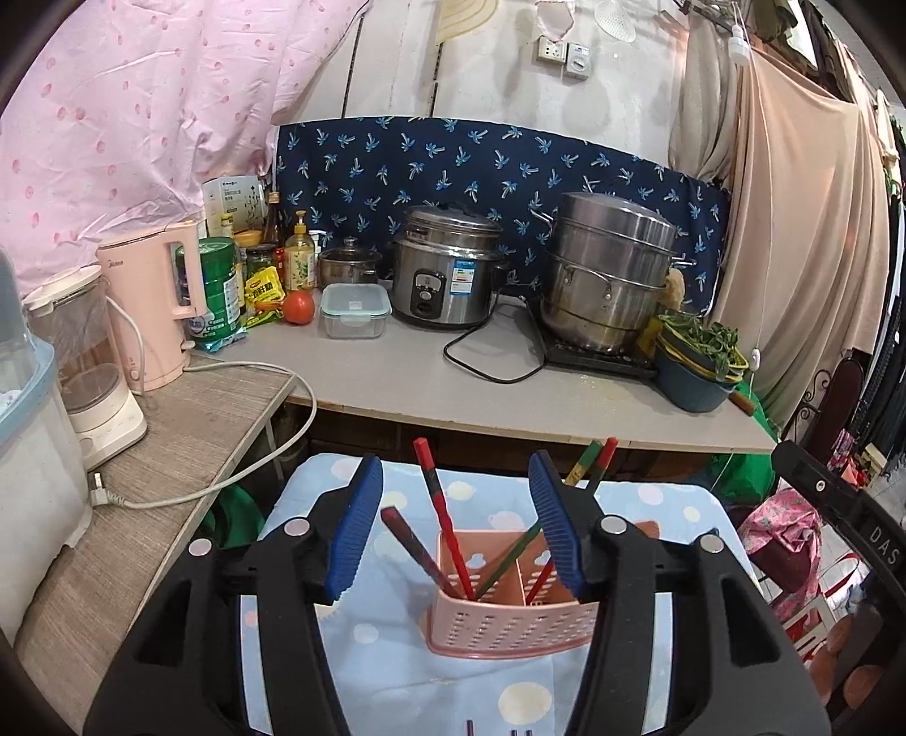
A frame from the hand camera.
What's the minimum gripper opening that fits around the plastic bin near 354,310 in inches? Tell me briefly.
About 5.6 inches across.
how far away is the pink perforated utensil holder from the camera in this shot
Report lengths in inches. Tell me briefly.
8.0 inches from the camera.
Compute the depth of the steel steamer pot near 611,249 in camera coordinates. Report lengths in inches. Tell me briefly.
I'd estimate 23.5 inches.
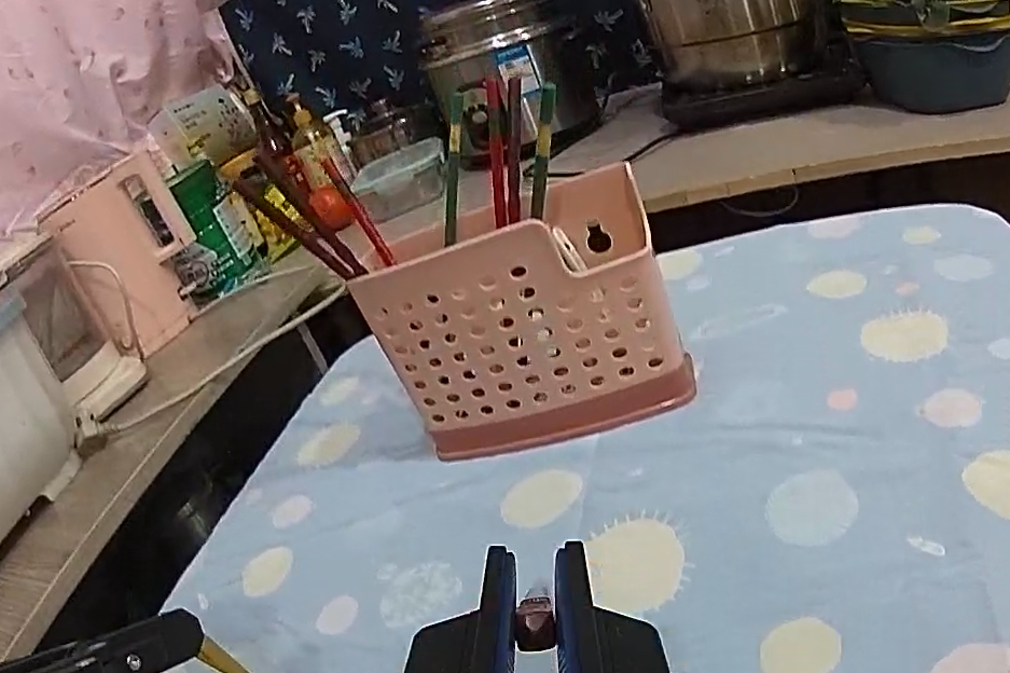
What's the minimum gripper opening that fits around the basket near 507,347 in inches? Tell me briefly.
About 7.1 inches across.
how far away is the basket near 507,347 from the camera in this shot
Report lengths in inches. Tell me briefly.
16.0 inches from the camera.
